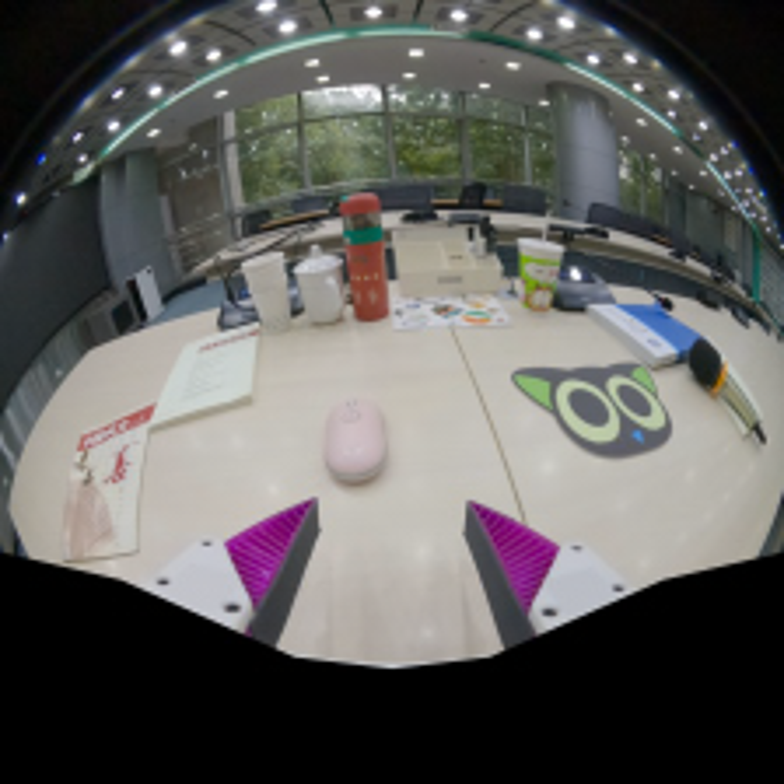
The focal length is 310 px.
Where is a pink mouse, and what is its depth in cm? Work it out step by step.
Location: (355, 446)
Endpoints: (327, 441), (383, 441)
Apparent size = 383 - 327 = 56 px
Actual size ≈ 5.2 cm
Distance = focal length * actual size / apparent size = 310 * 5.2 / 56 = 28.8 cm
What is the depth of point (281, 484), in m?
0.270
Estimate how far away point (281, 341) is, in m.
0.504
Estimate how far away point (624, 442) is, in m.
0.265
